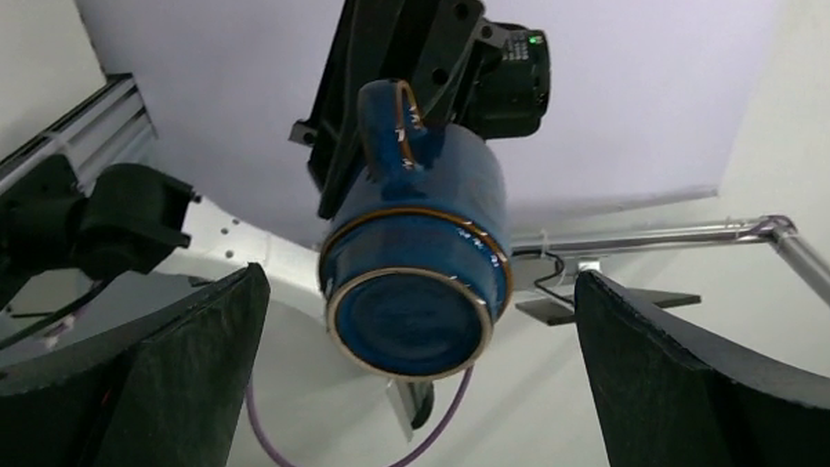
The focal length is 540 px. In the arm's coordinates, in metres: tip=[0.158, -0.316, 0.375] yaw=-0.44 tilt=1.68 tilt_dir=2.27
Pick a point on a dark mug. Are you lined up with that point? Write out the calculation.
Dark mug: pixel (416, 275)
Going straight down, the gripper lands at: (418, 277)
Gap right in the picture ≈ -0.001 m
Gap up in the picture ≈ -0.003 m
Picture right, in the arm's axes = (cos(yaw), sin(yaw)) = (cos(-0.44), sin(-0.44)) = (0.905, -0.426)
Picture up, in the arm's axes = (-sin(yaw), cos(yaw)) = (0.426, 0.905)
Move = gap right × picture right + gap up × picture up = -0.001 × (0.905, -0.426) + (-0.003) × (0.426, 0.905) = (-0.002, -0.002) m
Goal = tip + move = (0.158, -0.316) + (-0.002, -0.002) = (0.156, -0.318) m
Length of the move = √((-0.002)² + (-0.002)²) = 0.003 m
Lined up (within 0.02 m)? 0.003 < 0.02, so yes
